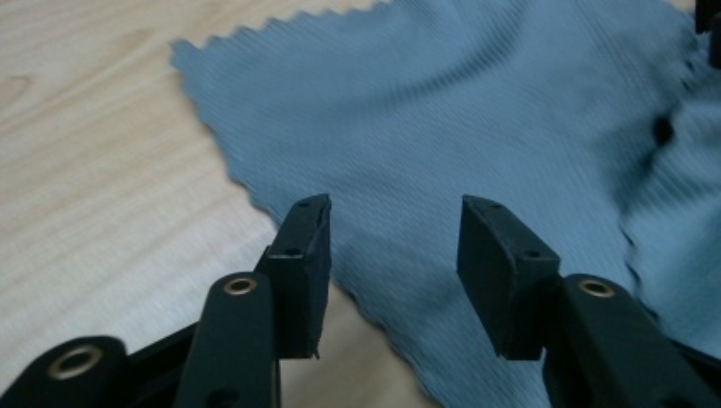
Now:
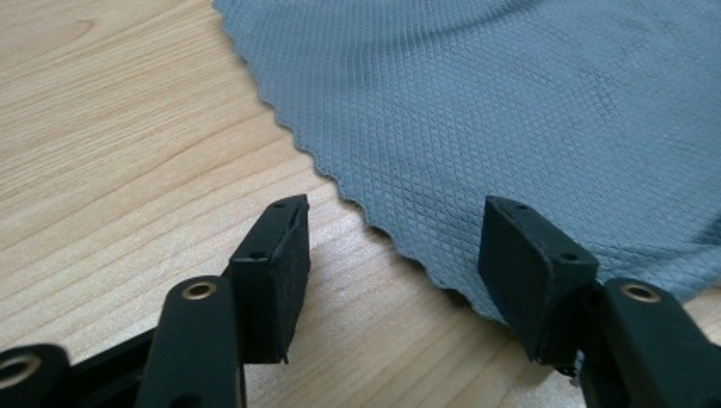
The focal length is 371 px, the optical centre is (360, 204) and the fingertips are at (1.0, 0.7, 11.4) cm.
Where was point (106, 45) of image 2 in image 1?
[48, 110]
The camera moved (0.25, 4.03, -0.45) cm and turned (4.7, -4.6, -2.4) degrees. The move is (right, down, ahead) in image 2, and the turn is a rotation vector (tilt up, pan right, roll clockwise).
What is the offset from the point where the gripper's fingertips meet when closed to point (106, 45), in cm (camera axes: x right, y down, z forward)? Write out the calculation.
Same point in image 1: (48, 110)
Lens distortion: small
Without the rotation = (48, 110) rotated by (-4.7, 4.6, 2.4) degrees = (104, 135)
Parallax in y = 135 − 45 = 90 px
Pixels from centre = 135 − 204 = -69 px
Depth = (focal length × move down − pixels from centre × move ahead) ÷ parallax = (371 × 4.03 − (-69) × (-0.45)) ÷ 90 = (1495.13 − 31.05) ÷ 90 = 1464.08 ÷ 90 = 16.3 cm
Right of the camera ≈ -11.3 cm
Down from the camera ≈ -7.1 cm
Offset = (right, down, depth) − fingertips = (-11.3, -7.1, 16.3) − (1.0, 0.7, 11.4) = (-12.3, -7.8, 4.9) cm
Between the fingers? no
